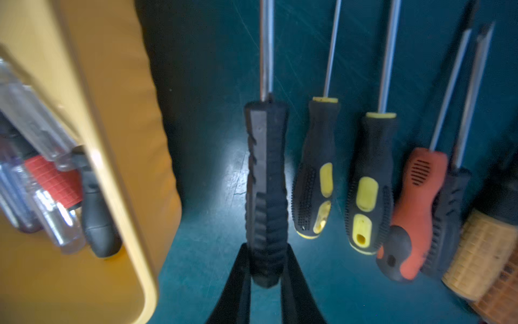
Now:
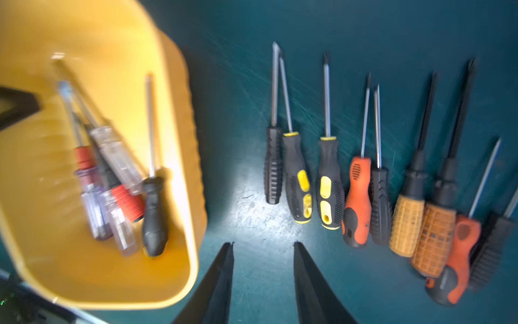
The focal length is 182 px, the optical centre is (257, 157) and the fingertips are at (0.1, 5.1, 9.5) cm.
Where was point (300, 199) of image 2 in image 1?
[315, 206]
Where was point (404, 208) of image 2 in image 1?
[484, 233]
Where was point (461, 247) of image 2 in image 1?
out of view
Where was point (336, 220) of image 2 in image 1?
[376, 244]
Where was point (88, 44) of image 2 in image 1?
out of view
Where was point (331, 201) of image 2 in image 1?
[375, 216]
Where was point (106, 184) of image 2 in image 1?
[19, 153]
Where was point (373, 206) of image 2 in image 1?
[434, 225]
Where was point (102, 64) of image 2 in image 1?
out of view
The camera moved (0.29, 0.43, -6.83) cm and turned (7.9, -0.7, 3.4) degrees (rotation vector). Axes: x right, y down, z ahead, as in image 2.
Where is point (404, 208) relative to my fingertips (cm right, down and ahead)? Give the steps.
Match in image 1: (484, 233)
Lens distortion: small
Corrected for the turn = (484, 233) rotated by (-7.9, 0.7, -3.4) degrees = (511, 251)
Disparity in x = 511 − 404 = 107 px
Pixels from centre = 511 − 257 = 254 px
Depth = (focal length × move right − pixels from centre × move ahead) ÷ disparity = (182 × 0.29 − 254 × (-6.83)) ÷ 107 = (52.78 − (-1734.82)) ÷ 107 = 1787.6 ÷ 107 = 16.7 cm
Right of the camera ≈ 13.5 cm
Down from the camera ≈ 4.4 cm
Offset = (right, down, depth) − fingertips = (13.5, 4.4, 16.7) − (0.1, 5.1, 9.5) = (13.4, -0.7, 7.2) cm
Is that point where the fingertips would close? no
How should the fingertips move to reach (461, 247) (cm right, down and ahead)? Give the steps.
Match in image 1: out of view, so can't triangulate
Depth ≈ 16.7 cm
Right of the camera ≈ 18.8 cm
Down from the camera ≈ 7.8 cm
Offset = (right, down, depth) − fingertips = (18.8, 7.8, 16.7) − (0.1, 5.1, 9.5) = (18.7, 2.7, 7.2) cm
Is that point where the fingertips would close? no
